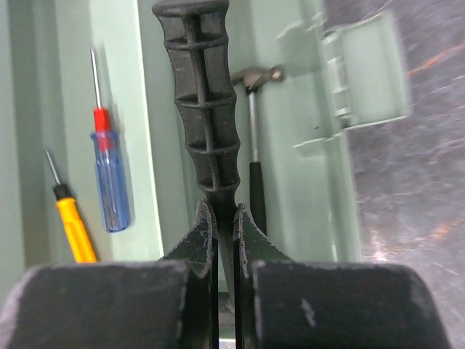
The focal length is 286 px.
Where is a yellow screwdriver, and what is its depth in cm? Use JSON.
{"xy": [74, 229], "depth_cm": 28.0}
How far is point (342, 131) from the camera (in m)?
0.226
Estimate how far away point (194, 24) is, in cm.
9.1
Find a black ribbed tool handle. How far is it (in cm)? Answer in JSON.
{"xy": [202, 94], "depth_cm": 10.1}
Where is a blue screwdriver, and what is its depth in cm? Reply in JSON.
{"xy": [110, 185], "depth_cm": 26.7}
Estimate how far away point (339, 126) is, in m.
0.226
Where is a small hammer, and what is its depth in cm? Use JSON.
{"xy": [257, 189], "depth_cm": 34.6}
